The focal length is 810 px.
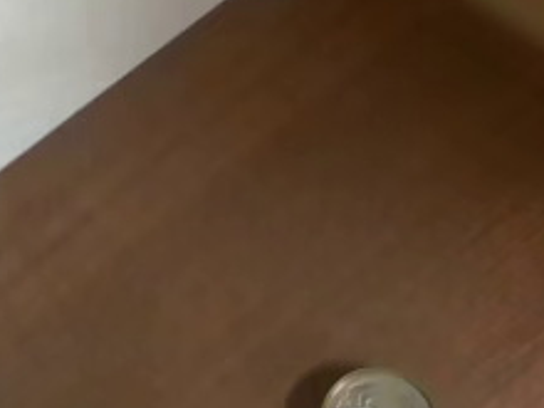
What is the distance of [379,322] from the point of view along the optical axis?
0.614m

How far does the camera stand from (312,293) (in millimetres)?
631

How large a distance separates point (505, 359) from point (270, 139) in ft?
0.829

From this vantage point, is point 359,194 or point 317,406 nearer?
point 317,406

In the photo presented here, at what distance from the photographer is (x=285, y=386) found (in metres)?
0.600

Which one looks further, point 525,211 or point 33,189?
point 33,189

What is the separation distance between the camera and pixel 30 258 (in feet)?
2.217

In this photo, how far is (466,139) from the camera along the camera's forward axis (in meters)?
0.675

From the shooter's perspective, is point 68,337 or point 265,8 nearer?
point 68,337

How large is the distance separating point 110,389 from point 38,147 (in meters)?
0.246

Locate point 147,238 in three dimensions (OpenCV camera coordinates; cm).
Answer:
(-10.6, 2.9, 67.1)

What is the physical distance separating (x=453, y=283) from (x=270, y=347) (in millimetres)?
142

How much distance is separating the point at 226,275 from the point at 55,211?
0.553ft

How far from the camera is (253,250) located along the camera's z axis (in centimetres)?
65.4

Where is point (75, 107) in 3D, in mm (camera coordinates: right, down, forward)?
(-186, -91, 739)

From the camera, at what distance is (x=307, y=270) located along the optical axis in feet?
2.102

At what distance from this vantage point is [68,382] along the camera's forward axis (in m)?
0.621

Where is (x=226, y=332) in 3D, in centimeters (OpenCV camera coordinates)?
(-3.7, 9.8, 62.4)

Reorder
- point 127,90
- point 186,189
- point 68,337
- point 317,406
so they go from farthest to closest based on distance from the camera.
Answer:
point 127,90
point 186,189
point 68,337
point 317,406

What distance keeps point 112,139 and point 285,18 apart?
0.651ft

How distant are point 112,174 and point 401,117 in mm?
252

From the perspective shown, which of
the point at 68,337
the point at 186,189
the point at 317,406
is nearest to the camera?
the point at 317,406

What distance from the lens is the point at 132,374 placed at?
2.025 feet
